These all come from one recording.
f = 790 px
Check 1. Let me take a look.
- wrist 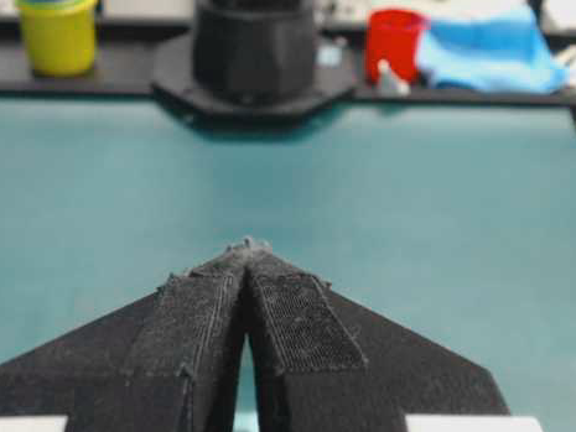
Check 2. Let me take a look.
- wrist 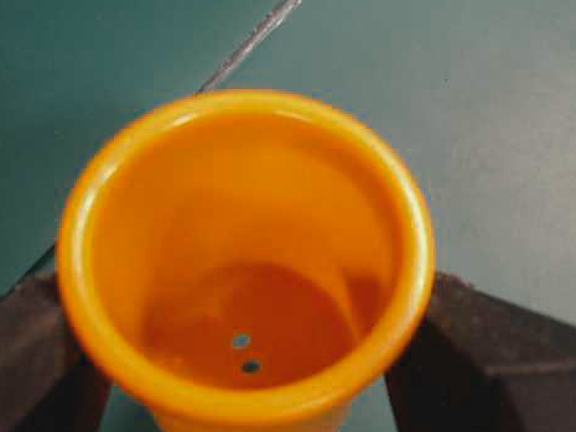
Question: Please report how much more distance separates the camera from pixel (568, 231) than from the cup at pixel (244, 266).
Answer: 0.036m

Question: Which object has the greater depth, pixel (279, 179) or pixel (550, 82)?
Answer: pixel (550, 82)

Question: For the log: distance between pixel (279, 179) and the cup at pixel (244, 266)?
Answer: 0.026m

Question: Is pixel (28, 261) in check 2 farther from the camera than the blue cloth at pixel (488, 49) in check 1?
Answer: no

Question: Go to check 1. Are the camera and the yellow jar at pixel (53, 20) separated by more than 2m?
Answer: no

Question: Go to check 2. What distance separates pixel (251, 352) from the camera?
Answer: 0.165m

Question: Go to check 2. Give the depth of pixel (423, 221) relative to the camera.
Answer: 0.118m

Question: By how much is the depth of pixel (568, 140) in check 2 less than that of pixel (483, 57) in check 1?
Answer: 0.793m

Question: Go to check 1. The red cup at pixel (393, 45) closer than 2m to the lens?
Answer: yes

